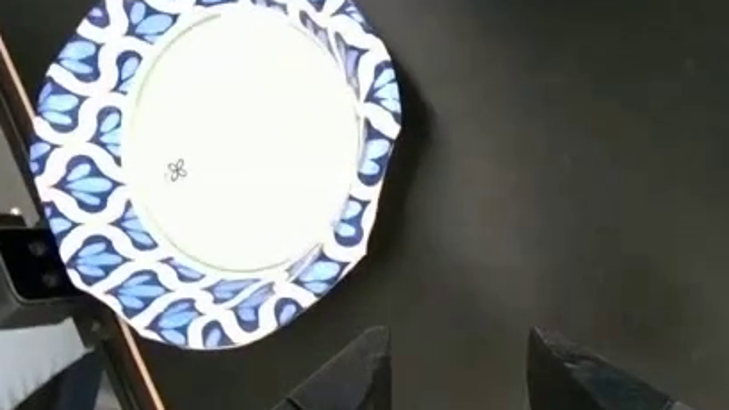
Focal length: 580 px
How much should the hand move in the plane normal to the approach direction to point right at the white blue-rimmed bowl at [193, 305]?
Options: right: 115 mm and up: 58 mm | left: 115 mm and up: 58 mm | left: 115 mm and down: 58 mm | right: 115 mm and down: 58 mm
left: 115 mm and down: 58 mm
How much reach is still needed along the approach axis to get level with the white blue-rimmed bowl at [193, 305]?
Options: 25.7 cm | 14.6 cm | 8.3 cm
14.6 cm
